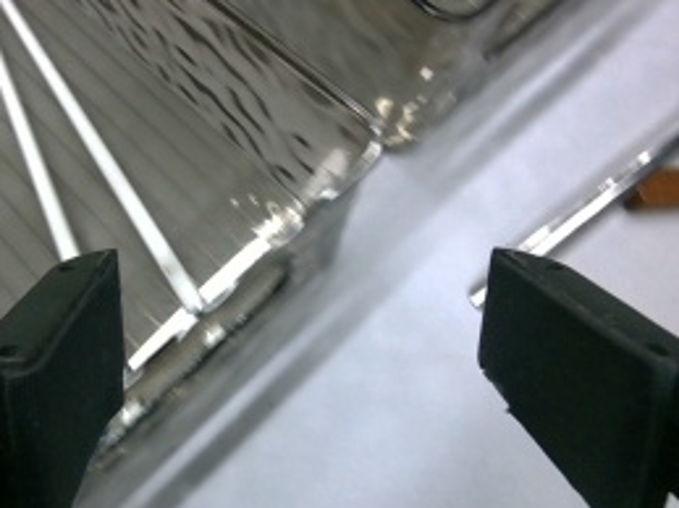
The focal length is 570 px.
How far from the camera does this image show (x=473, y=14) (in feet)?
0.524

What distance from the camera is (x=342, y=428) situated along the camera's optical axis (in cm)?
19.2

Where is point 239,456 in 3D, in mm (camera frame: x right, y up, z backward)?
(-33, -67, -185)

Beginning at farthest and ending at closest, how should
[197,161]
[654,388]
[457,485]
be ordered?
[197,161] > [457,485] > [654,388]

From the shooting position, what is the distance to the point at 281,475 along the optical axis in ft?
0.606

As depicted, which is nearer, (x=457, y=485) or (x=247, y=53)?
(x=247, y=53)

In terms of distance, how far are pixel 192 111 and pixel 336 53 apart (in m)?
0.063

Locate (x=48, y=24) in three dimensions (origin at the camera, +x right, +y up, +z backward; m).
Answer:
(-0.126, 0.100, -0.230)

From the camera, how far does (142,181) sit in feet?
0.691

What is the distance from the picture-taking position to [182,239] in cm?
20.4

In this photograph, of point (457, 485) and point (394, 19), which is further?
point (457, 485)

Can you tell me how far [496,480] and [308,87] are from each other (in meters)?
0.138

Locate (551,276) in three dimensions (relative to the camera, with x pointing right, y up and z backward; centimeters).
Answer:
(3.3, -0.3, -9.4)

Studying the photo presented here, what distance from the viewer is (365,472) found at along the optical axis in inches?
7.42

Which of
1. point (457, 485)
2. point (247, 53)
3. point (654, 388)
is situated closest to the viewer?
point (654, 388)

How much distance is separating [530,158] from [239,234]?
0.118 metres

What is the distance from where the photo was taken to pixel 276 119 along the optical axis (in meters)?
0.178

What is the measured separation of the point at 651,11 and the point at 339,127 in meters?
0.191

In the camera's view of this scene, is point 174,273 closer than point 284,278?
No

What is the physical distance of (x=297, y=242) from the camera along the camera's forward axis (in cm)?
14.4

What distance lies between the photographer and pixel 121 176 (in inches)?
8.13

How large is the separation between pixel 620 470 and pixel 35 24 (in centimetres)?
25.9

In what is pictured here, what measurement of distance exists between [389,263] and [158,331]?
0.087 metres
